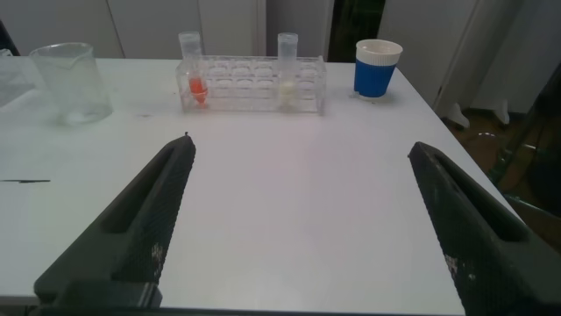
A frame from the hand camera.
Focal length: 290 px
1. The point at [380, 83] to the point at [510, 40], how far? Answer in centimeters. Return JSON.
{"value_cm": 162.4}
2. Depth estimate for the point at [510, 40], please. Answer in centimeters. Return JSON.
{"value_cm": 156.2}
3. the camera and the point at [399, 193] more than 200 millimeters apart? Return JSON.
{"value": true}
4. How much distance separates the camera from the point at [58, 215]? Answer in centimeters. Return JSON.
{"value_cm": 30.8}
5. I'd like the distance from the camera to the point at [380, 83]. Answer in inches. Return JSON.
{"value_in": 19.7}
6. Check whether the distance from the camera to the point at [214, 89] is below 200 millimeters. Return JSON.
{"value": false}
